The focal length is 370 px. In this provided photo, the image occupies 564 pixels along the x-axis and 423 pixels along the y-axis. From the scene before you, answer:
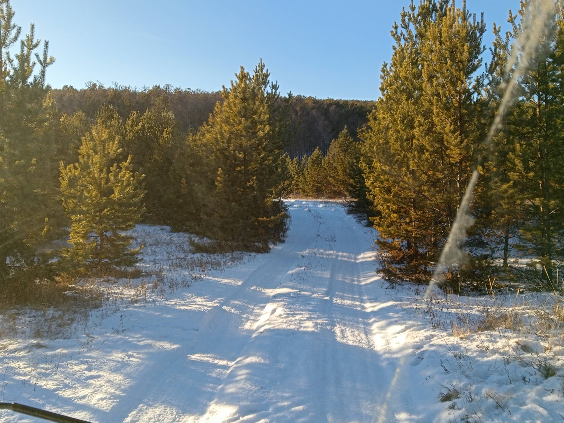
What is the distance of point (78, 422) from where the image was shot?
2532mm

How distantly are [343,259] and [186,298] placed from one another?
8.71 meters

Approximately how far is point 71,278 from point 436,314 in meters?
9.95

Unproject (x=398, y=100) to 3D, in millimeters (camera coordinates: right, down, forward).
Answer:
(4386, -4159, 13942)

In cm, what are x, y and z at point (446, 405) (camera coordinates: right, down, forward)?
(193, 227, 435)

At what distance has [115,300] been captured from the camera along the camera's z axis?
29.3 ft

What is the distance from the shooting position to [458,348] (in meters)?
5.74

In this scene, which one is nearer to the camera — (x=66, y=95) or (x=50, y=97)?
(x=50, y=97)

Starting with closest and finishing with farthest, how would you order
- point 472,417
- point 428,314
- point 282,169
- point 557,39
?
point 472,417, point 428,314, point 557,39, point 282,169

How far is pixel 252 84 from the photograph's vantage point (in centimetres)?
1885

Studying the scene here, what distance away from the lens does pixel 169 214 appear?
25.0m

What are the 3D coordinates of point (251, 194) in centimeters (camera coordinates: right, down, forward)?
(-154, -86, 1880)

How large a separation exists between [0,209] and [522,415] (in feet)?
33.0

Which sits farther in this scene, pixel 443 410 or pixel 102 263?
pixel 102 263

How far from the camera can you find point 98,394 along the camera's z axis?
4.67 m

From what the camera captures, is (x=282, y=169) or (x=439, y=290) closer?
(x=439, y=290)

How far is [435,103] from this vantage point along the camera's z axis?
10496 millimetres

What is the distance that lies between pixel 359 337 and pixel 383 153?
7.25 meters

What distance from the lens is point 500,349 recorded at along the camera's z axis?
5.25 metres

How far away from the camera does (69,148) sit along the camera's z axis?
62.1 feet

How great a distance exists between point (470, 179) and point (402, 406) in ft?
26.0

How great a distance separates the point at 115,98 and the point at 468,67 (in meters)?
68.1

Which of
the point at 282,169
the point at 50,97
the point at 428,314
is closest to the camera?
the point at 428,314
